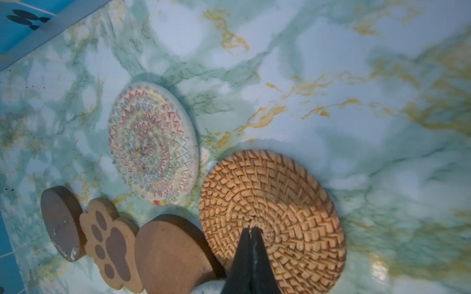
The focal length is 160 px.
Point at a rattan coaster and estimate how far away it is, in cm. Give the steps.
Position in the image: (260, 191)
Edge pixels: (201, 190), (345, 249)
Span in the image = √((345 − 201)² + (249 − 190)²) = 156 px
Physical span ≈ 10.1 cm
Depth = focal length × physical span ÷ span in the image = 160 × 10.1 ÷ 156 = 10.4 cm
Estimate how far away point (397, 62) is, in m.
0.080
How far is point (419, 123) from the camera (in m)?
0.081
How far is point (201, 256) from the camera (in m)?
0.135
